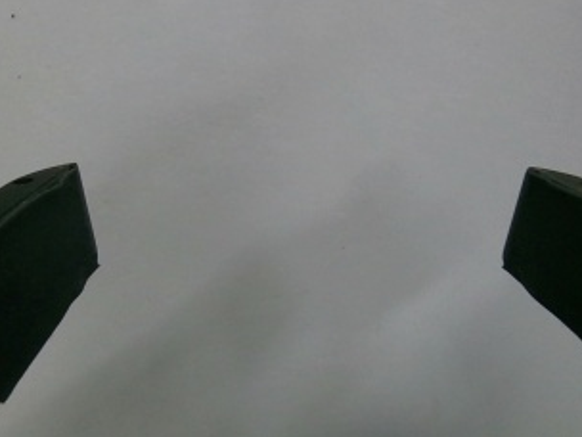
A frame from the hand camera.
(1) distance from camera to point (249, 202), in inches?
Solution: 6.1 inches
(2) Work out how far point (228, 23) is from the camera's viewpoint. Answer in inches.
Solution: 7.5 inches
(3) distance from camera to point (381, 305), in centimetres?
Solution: 14.4 centimetres
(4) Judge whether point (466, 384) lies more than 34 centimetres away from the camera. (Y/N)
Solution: N
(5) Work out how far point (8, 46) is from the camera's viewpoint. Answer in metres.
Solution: 0.176 metres
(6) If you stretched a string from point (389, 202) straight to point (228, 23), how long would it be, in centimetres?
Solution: 11.1 centimetres
